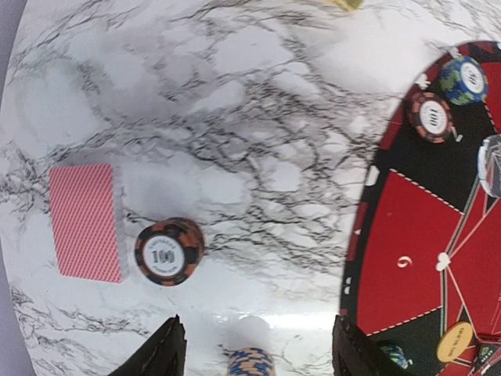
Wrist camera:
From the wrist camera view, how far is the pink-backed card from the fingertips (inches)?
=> 6 inches.
